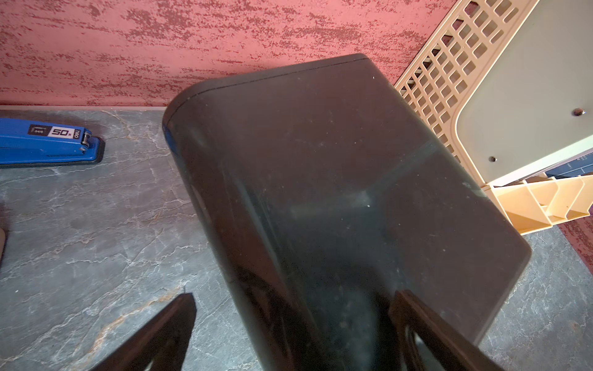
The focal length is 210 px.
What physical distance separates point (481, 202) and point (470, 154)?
0.22 meters

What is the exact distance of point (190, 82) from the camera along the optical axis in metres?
0.33

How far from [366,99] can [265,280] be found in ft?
0.50

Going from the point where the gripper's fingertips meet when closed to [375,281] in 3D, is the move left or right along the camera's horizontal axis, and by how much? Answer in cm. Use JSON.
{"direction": "right", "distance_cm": 4.0}

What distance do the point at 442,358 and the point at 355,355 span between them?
0.04m

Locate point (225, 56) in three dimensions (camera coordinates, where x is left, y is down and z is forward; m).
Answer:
(0.102, -0.176, 0.307)

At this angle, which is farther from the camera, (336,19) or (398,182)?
(336,19)

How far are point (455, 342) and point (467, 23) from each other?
1.399 feet

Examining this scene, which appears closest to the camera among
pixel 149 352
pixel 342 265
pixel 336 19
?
pixel 149 352

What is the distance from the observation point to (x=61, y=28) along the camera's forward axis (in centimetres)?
23.6

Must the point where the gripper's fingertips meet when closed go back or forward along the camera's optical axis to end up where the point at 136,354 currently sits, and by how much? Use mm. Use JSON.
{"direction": "back", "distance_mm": 33}

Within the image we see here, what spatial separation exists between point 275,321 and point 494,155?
372mm

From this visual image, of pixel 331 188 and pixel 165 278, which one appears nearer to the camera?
pixel 331 188

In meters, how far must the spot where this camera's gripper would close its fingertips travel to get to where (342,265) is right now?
0.03

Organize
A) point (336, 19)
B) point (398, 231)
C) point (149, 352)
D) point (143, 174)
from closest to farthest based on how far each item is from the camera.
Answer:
point (149, 352)
point (398, 231)
point (143, 174)
point (336, 19)

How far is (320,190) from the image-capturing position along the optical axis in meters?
0.12

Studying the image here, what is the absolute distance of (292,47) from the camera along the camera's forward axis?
0.32 metres

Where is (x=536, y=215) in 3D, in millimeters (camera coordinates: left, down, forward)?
(-365, 45, 314)

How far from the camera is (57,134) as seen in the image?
23.3 cm

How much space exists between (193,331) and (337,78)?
0.902 feet

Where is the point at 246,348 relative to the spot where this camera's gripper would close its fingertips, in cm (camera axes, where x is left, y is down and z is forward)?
(5.2, 11.8, 13.2)

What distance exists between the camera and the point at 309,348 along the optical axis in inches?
3.36

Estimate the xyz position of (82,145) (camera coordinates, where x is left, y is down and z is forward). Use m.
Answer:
(0.250, -0.042, 0.245)

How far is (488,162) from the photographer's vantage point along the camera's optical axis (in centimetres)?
30.4

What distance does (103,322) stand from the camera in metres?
0.21

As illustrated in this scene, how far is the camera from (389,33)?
1.117 ft

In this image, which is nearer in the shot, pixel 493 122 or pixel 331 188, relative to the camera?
pixel 331 188
